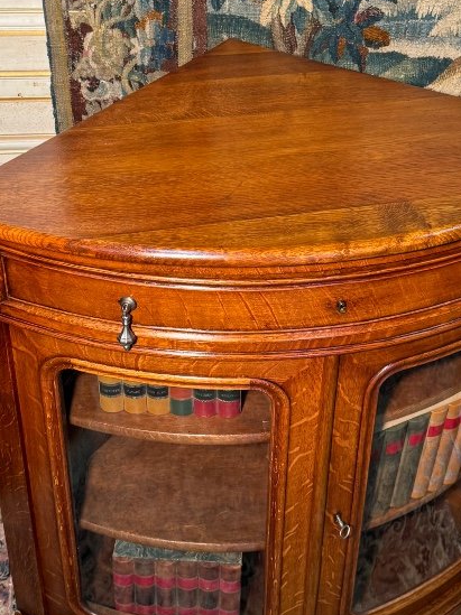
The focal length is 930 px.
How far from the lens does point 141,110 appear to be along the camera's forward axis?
1.41 m

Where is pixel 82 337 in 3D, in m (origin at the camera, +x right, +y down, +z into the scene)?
(-0.19, 0.04, 1.19)

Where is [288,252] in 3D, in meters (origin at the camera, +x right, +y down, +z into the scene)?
(0.07, -0.06, 1.07)

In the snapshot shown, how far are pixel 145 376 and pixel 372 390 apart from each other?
12.1 inches

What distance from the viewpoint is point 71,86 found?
1.70m

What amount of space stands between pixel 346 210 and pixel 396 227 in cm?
7

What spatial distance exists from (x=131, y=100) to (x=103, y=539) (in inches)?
27.4

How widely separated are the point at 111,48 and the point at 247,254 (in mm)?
749

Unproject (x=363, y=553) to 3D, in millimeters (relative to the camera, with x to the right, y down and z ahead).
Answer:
(209, 385, 1468)

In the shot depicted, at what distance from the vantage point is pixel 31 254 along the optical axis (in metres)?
1.14

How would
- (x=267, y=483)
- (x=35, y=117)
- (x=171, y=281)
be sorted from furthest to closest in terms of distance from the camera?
(x=35, y=117)
(x=267, y=483)
(x=171, y=281)

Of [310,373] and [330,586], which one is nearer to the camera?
[310,373]

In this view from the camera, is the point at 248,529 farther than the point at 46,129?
No

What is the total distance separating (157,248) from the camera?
107cm

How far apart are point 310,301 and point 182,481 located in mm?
430

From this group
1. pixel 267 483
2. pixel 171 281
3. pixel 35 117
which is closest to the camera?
pixel 171 281

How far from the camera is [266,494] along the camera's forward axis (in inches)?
53.3

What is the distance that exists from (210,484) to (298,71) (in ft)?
2.33

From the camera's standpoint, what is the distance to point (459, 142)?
1345 mm

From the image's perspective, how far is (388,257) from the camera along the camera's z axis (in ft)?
3.68

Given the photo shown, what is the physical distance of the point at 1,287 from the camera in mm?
1199

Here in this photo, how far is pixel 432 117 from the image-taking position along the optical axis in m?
1.43
